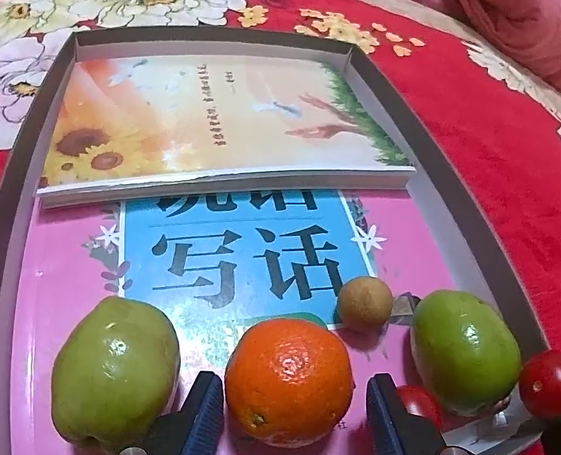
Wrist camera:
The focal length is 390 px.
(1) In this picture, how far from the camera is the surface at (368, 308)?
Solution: The depth is 14.8 cm.
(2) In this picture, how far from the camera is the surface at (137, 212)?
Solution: The depth is 17.5 cm.
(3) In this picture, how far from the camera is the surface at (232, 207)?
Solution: The depth is 18.8 cm.
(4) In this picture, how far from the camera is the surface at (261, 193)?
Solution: The depth is 19.7 cm.
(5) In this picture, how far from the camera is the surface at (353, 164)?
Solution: The depth is 21.1 cm.
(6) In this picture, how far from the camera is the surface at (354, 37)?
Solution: The depth is 34.9 cm.
